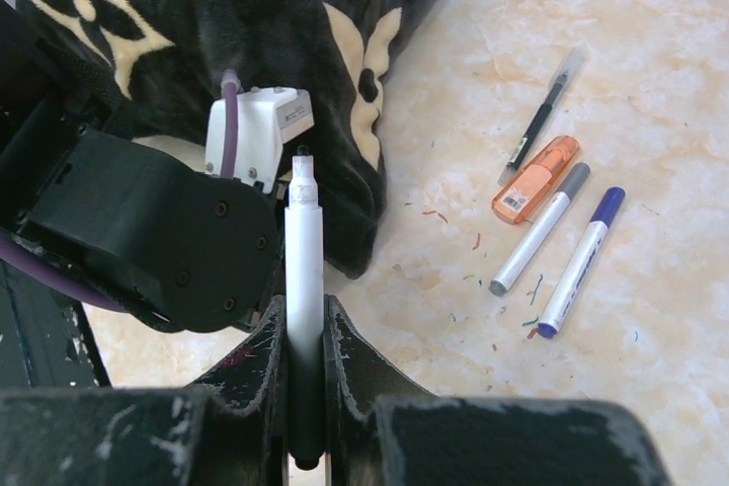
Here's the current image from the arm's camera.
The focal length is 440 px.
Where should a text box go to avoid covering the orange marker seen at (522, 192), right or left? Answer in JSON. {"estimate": "left"}
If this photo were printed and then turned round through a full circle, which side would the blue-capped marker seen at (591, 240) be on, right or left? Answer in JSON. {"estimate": "right"}
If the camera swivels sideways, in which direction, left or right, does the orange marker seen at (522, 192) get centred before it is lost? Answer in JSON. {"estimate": "right"}
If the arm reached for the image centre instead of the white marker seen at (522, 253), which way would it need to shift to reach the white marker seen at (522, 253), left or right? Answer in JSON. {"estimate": "right"}
